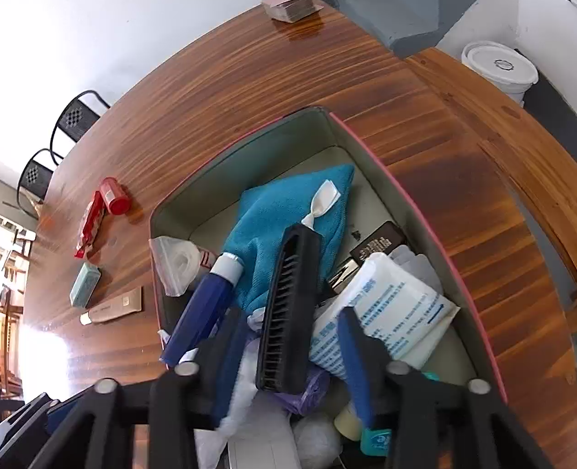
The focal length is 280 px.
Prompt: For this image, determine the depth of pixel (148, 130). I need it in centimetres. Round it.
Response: It's about 42 cm away.

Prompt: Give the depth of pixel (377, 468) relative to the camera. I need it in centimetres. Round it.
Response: The camera is 11 cm from pixel (377, 468).

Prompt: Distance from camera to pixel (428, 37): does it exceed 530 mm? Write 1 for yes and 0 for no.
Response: 1

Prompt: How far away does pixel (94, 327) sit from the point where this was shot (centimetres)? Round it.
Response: Pixel (94, 327) sits about 30 cm away.

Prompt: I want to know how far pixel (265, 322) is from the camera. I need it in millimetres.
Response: I'd estimate 149 mm.

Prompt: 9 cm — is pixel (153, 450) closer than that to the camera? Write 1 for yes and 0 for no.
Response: 1

